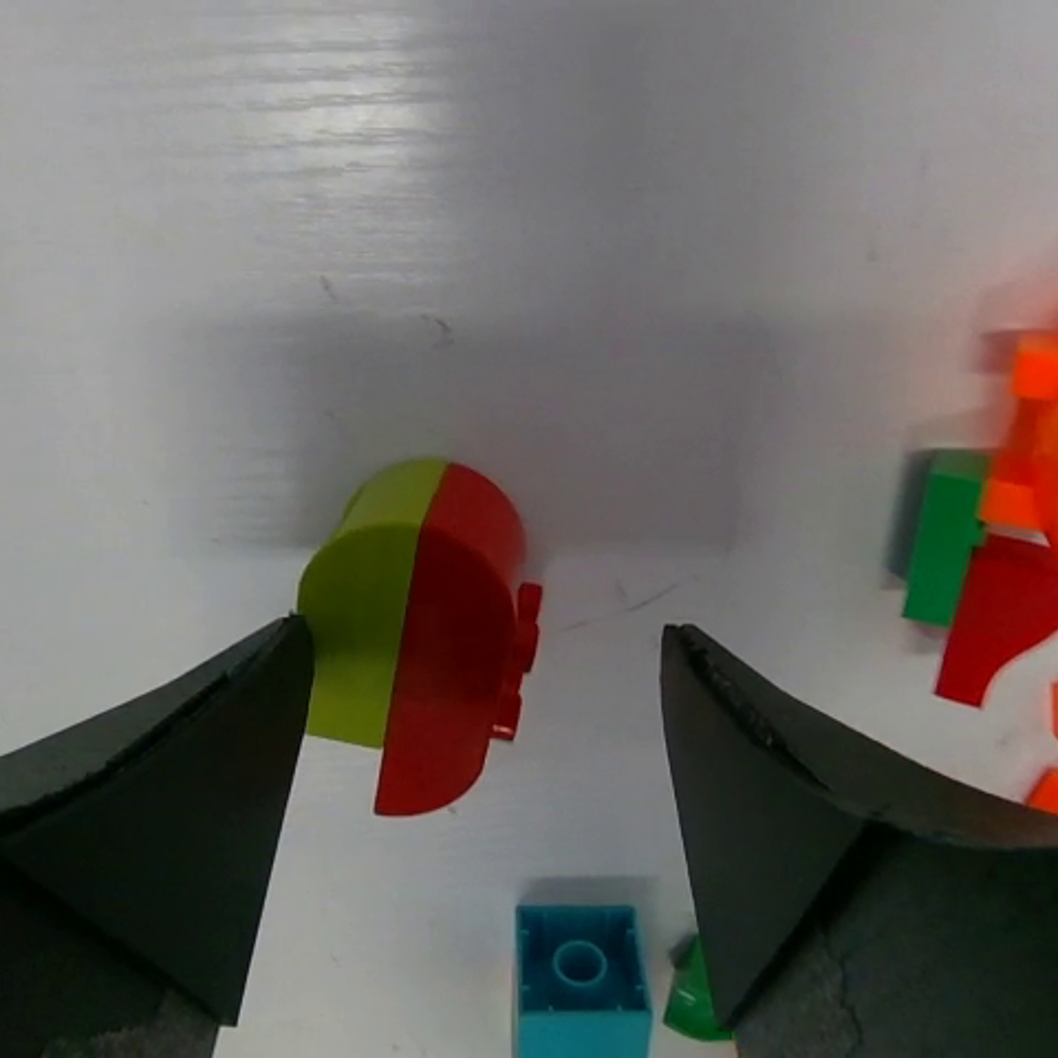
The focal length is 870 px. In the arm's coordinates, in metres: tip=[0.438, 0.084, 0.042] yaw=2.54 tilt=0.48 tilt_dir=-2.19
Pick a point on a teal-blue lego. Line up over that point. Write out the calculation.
Teal-blue lego: at (580, 981)
Spot straight below the gripper: (483, 636)
Offset right in the image ≈ 0.022 m
Offset up in the image ≈ -0.100 m
Image right, in the arm's axes = (cos(yaw), sin(yaw)) = (cos(2.54), sin(2.54)) = (-0.824, 0.566)
Image up, in the arm's axes = (-sin(yaw), cos(yaw)) = (-0.566, -0.824)
Move = offset right × image right + offset up × image up = 0.022 × (-0.824, 0.566) + (-0.100) × (-0.566, -0.824) = (0.038, 0.095) m
New position = tip + move = (0.438, 0.084) + (0.038, 0.095) = (0.476, 0.179) m
Length of the move = √(0.038² + 0.095²) = 0.102 m
Lined up to begin with (within 0.02 m)? 0.102 ≥ 0.02, so no
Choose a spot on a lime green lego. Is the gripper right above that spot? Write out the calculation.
Lime green lego: at (355, 585)
Spot straight below the gripper: (483, 636)
Offset right in the image ≈ -0.021 m
Offset up in the image ≈ 0.011 m
Image right, in the arm's axes = (cos(yaw), sin(yaw)) = (cos(2.54), sin(2.54)) = (-0.824, 0.566)
Image up, in the arm's axes = (-sin(yaw), cos(yaw)) = (-0.566, -0.824)
Move = offset right × image right + offset up × image up = -0.021 × (-0.824, 0.566) + 0.011 × (-0.566, -0.824) = (0.011, -0.021) m
New position = tip + move = (0.438, 0.084) + (0.011, -0.021) = (0.449, 0.063) m
Length of the move = √(0.011² + (-0.021)²) = 0.024 m
Lined up (within 0.02 m)? 0.024 ≥ 0.02, so no
